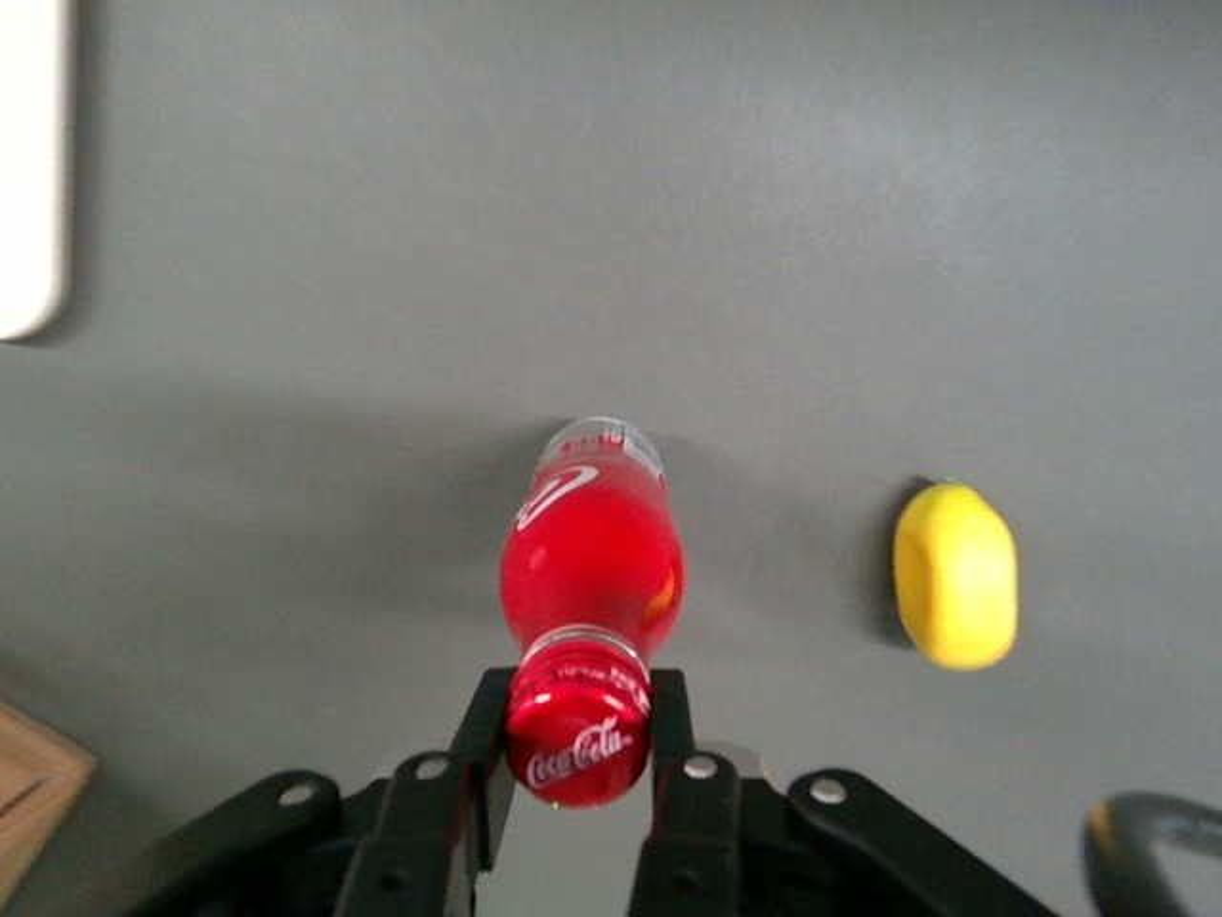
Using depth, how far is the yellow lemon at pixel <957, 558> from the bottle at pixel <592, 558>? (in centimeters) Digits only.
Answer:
20
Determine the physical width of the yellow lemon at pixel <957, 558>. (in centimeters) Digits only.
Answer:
5
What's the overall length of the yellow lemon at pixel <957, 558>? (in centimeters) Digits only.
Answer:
8
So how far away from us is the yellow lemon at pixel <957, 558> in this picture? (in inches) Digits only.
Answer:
12
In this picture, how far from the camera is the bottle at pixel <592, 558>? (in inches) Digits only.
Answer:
7
